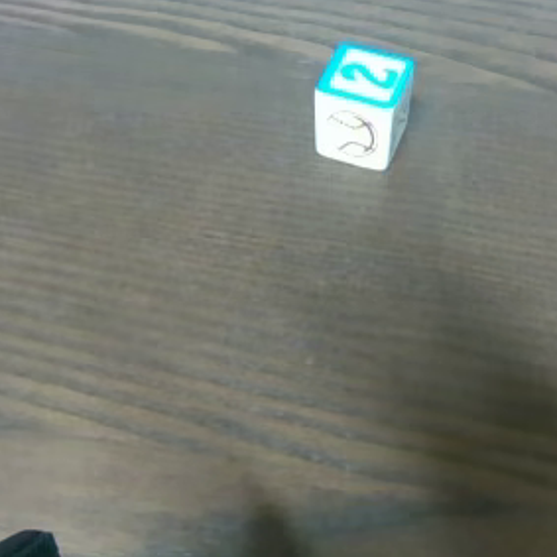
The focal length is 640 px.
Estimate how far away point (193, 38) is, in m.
0.282
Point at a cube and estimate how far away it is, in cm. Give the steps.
Location: (367, 83)
Opposite edges: (347, 163), (375, 50)
Span in pixels = √((375 - 347)² + (163 - 50)²) = 116 px
True span ≈ 4.1 cm
Distance from the camera = focal length · true span / span in pixels = 640 · 4.1 / 116 = 22.6 cm
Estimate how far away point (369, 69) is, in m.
0.228
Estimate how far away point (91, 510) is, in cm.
18.1
